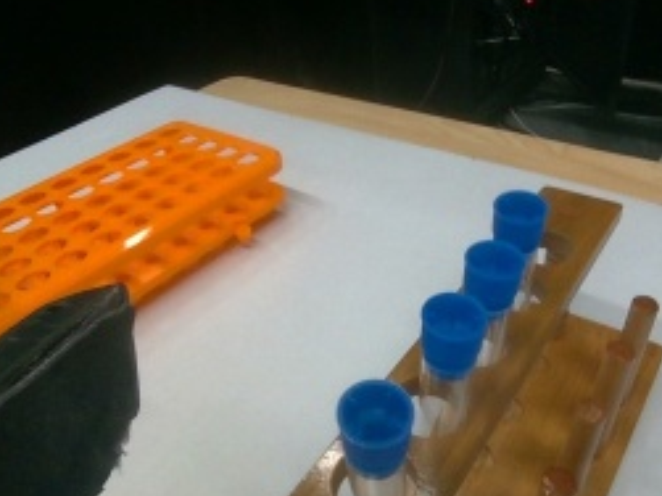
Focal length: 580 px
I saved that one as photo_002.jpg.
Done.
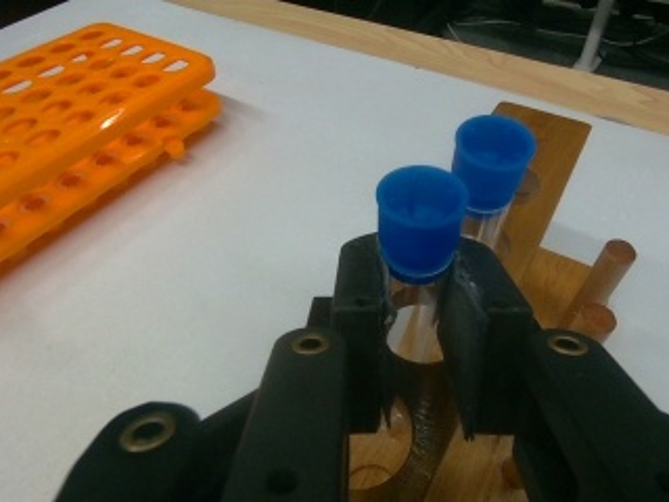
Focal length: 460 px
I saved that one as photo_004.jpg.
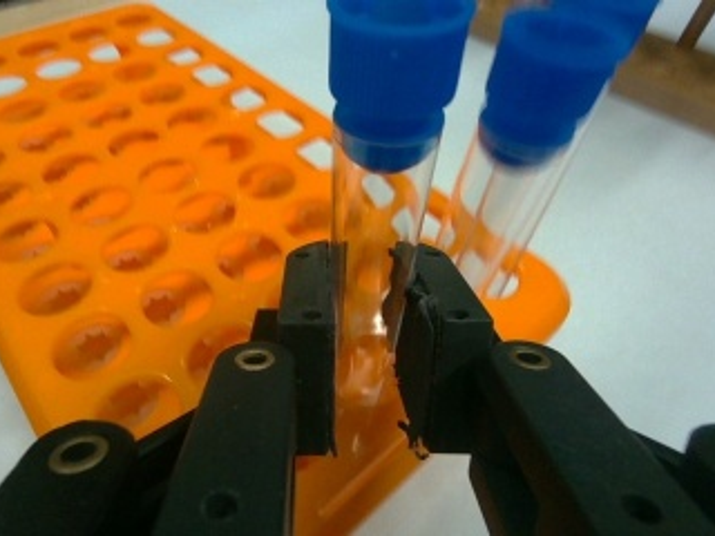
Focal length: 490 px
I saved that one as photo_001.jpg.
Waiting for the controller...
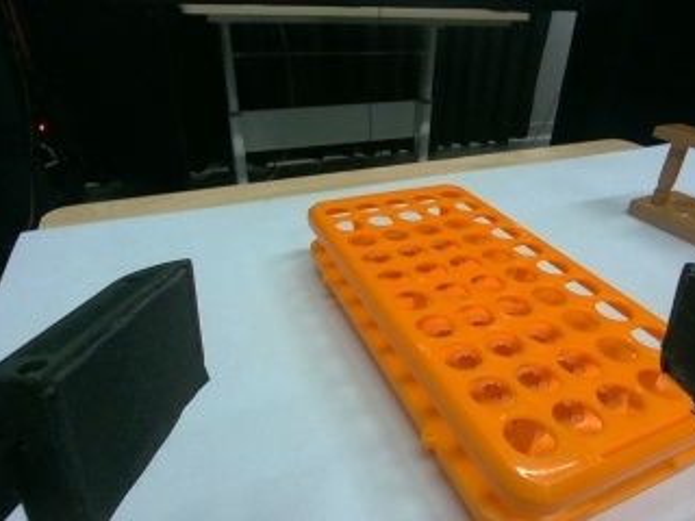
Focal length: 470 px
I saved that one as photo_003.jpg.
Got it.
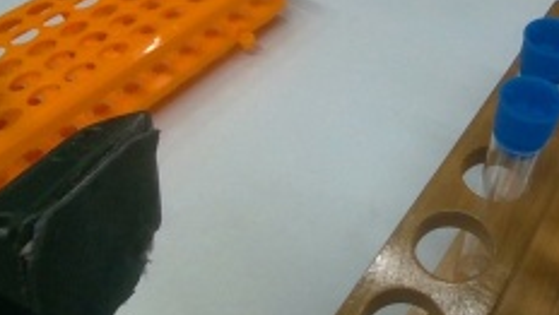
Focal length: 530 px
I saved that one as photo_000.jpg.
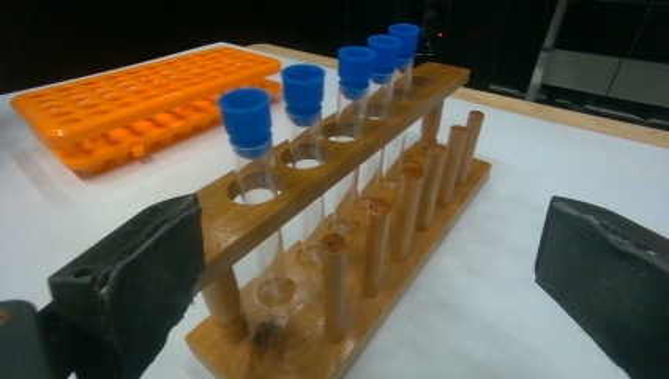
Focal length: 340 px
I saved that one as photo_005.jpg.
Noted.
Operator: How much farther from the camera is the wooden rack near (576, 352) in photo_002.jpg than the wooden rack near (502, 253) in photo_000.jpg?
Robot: 122 millimetres
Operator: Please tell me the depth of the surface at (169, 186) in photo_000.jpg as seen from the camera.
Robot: 301 millimetres
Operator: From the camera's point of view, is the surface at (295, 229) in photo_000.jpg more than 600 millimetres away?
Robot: no
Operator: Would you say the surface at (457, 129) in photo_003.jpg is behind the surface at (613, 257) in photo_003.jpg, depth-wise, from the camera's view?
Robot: yes
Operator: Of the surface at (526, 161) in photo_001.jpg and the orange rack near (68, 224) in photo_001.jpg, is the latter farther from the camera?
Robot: yes
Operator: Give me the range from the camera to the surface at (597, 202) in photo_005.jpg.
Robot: 258 millimetres
